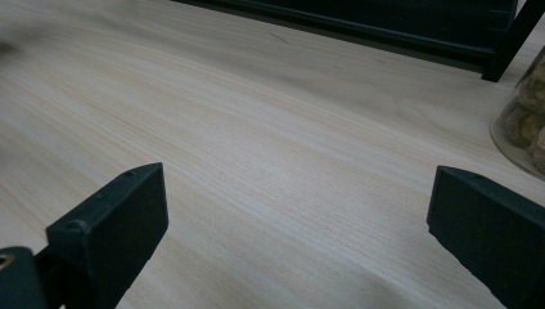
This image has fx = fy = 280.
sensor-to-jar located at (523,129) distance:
0.143 m
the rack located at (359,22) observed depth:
0.236 m
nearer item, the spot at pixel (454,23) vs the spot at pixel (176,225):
the spot at pixel (176,225)
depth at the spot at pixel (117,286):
0.061 m
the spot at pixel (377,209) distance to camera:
0.133 m
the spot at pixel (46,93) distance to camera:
0.211 m
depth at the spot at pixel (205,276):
0.115 m
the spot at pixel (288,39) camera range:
0.249 m
